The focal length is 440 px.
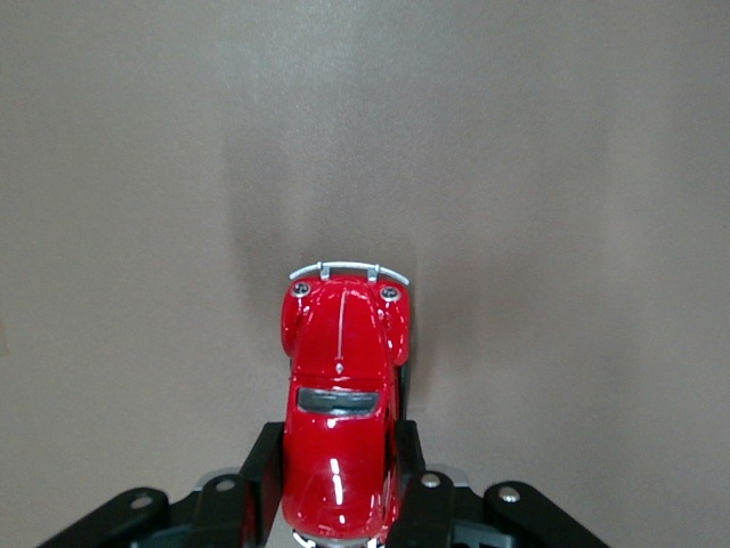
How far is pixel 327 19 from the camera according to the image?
0.15 m

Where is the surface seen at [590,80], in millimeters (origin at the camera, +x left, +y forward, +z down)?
(-75, 148, -67)

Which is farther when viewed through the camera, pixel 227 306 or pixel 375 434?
pixel 227 306

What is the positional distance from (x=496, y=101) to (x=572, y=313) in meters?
0.08

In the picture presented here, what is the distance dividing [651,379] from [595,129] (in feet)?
0.31

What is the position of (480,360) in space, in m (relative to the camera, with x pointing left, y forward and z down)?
(-0.042, 0.164, 0.030)

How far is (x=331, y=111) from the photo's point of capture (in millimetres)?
154

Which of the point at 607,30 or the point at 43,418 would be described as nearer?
the point at 607,30

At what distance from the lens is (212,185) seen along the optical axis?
0.523ft

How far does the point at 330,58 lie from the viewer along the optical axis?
15.1 cm

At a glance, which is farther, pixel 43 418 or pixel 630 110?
pixel 43 418

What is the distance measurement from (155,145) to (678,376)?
209mm

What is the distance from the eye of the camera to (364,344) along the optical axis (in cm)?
13.9

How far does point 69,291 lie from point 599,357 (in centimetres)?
20.1

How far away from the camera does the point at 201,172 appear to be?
0.522 feet

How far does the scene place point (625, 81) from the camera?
5.83 inches

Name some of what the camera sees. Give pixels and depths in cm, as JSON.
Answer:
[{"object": "red beetle toy", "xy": [340, 394], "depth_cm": 13.7}]

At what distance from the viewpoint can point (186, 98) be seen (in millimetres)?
155
